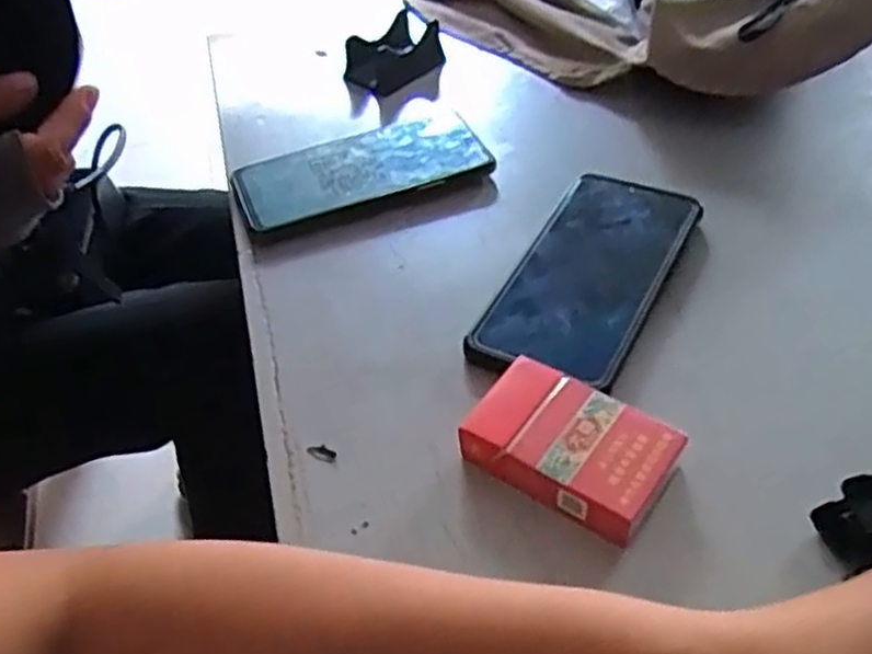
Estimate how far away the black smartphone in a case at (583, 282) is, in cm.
45.4
